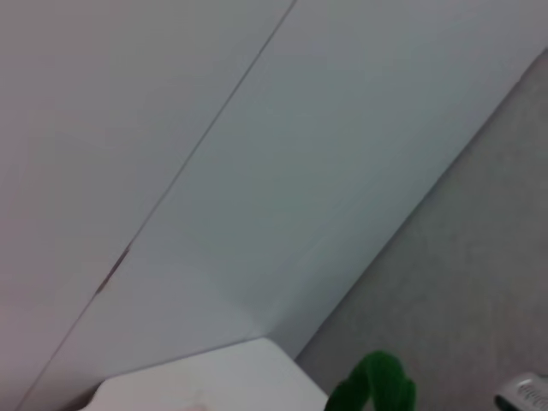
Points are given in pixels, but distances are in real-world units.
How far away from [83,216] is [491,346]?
84.3cm

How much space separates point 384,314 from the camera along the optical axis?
105.1cm

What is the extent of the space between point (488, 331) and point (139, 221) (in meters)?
0.79

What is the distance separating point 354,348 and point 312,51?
78.2cm

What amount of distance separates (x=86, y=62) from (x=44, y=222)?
0.10 meters

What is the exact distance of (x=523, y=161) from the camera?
0.96m

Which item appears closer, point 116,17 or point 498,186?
point 116,17

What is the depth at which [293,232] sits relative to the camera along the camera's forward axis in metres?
0.62

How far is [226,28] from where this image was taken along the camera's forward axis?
1.100 ft

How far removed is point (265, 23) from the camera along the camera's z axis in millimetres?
359

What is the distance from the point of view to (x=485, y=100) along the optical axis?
0.89 metres

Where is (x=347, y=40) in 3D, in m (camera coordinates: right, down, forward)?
(0.068, -0.144, 0.452)

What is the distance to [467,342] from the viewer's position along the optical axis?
975 millimetres

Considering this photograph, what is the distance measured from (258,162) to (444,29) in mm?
287

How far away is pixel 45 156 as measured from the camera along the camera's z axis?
0.964 ft

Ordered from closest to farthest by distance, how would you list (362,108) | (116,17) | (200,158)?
(116,17), (200,158), (362,108)

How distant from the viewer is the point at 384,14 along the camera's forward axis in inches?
18.50

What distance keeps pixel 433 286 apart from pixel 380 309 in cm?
11.5

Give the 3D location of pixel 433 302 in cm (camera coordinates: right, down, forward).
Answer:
(31.8, 18.3, 101.0)

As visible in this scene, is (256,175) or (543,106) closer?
(256,175)

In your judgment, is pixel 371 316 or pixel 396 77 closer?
pixel 396 77

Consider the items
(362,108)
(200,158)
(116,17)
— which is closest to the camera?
(116,17)

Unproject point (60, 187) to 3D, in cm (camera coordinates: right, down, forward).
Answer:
(-12.4, -1.2, 31.5)
